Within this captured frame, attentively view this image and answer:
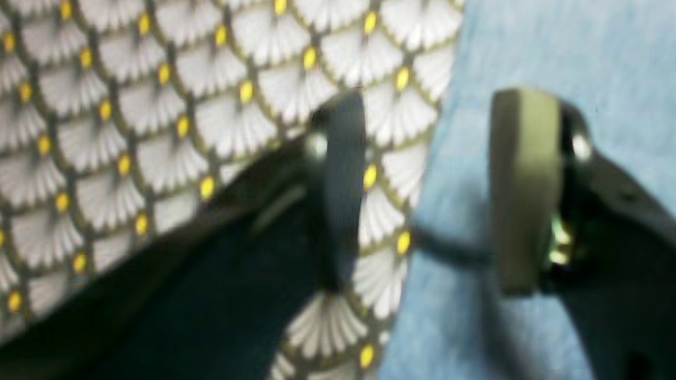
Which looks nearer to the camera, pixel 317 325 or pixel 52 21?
pixel 317 325

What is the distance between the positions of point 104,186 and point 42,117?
0.159 feet

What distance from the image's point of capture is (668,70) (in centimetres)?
15.0

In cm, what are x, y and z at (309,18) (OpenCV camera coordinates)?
(-1.1, -7.1, 20.2)

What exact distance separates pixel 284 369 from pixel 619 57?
0.538 feet

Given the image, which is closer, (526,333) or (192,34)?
(526,333)

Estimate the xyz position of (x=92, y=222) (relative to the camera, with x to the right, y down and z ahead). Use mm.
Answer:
(-95, 12, 216)

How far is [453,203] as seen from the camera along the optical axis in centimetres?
16.9

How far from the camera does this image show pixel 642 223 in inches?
2.61

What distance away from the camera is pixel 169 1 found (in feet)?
0.743

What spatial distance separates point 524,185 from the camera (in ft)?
0.274

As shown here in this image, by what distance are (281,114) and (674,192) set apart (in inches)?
5.77

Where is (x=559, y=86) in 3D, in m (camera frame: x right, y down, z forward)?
(0.080, -0.037, 0.162)

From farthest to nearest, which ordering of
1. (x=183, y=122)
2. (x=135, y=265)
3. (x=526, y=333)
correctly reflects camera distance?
1. (x=183, y=122)
2. (x=526, y=333)
3. (x=135, y=265)

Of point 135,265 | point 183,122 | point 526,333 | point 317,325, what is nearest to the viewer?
point 135,265

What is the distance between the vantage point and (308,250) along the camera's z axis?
0.327 feet

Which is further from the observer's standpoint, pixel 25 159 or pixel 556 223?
pixel 25 159

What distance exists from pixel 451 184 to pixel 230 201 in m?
0.103

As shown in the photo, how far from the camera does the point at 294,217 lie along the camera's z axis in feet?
0.303

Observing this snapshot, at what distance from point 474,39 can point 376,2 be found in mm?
44

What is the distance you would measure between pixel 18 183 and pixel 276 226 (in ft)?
0.616

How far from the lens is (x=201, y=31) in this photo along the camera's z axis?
21.8cm

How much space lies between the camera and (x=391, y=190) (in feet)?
0.593
